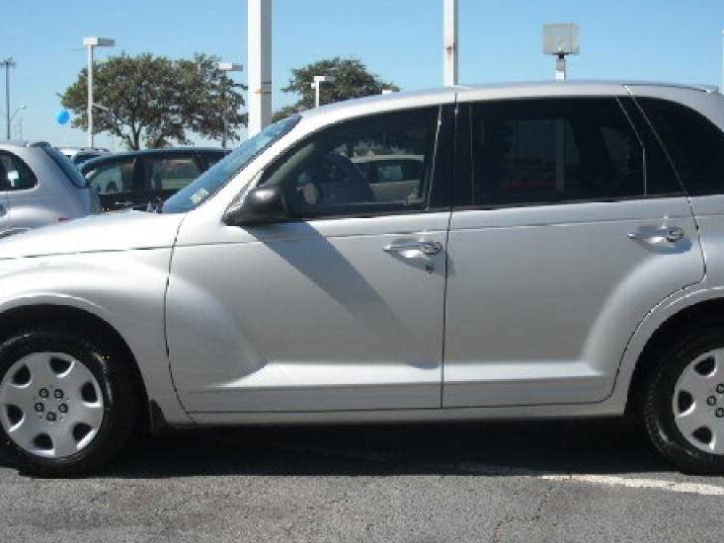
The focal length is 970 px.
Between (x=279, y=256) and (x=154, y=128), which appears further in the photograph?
(x=154, y=128)

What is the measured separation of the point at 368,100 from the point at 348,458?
183 centimetres

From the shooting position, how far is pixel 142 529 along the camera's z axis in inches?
163

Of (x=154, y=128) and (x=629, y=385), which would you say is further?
(x=154, y=128)

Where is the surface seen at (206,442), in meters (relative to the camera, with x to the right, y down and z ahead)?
(-0.85, 0.93, 5.39)

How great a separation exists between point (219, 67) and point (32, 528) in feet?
96.7

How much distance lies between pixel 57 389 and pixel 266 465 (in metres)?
1.08

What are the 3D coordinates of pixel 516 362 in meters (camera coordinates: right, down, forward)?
(0.72, 0.43, 4.55)

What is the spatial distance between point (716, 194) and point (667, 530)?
1605 mm

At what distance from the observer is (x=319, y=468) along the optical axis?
4.89m

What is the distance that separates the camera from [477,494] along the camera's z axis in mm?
4471

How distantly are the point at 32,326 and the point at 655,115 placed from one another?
3.17 m

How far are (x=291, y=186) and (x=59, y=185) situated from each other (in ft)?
16.8

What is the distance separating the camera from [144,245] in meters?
4.61

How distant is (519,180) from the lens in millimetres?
4593

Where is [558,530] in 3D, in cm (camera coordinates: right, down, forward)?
(81, 107, 403)

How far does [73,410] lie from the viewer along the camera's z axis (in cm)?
468

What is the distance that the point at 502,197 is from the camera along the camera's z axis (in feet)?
15.0

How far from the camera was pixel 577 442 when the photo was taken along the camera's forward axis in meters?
5.28

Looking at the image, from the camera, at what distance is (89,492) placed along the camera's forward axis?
458 centimetres

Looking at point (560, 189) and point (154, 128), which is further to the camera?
point (154, 128)
